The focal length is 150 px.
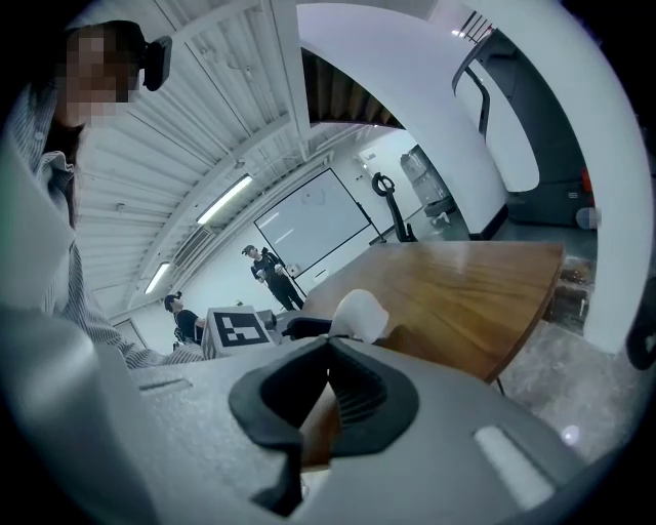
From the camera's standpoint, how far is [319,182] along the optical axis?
1.814 m

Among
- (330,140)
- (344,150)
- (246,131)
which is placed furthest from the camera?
(344,150)

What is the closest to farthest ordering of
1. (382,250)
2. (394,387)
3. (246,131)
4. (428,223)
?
1. (394,387)
2. (382,250)
3. (246,131)
4. (428,223)

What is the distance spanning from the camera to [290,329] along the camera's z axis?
0.710 ft

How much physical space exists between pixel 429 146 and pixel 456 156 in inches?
7.47

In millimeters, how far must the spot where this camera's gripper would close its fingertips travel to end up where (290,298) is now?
2293

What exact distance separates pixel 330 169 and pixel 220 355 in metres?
2.119

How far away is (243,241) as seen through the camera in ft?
11.302

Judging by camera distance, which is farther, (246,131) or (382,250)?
(246,131)

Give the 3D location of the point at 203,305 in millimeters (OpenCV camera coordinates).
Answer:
(-3432, 1230, 3487)

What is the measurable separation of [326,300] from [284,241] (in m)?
1.338

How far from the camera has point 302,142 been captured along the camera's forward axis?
7.570 feet

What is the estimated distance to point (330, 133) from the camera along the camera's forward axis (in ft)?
8.754

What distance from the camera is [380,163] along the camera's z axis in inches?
135.06

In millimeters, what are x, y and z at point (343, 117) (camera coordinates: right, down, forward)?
(259, -2411, 2055)

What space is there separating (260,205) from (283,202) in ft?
5.661

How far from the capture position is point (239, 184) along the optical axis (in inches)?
81.09

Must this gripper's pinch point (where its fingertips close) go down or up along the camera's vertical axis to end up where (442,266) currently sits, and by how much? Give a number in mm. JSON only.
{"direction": "up", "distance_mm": 39}

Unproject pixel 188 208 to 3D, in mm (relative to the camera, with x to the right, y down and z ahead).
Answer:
(-2154, -793, 1827)

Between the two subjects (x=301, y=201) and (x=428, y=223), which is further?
(x=428, y=223)

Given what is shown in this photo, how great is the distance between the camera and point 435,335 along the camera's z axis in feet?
0.634

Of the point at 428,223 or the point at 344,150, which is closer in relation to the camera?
the point at 428,223

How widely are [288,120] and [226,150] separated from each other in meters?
0.999

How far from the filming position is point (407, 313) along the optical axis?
0.282 m

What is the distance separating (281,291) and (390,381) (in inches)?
87.90

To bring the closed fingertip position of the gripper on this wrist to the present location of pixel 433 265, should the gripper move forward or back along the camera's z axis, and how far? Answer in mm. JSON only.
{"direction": "forward", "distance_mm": 255}

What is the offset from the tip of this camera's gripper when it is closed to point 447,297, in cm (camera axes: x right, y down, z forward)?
(22.4, 1.6, 13.2)
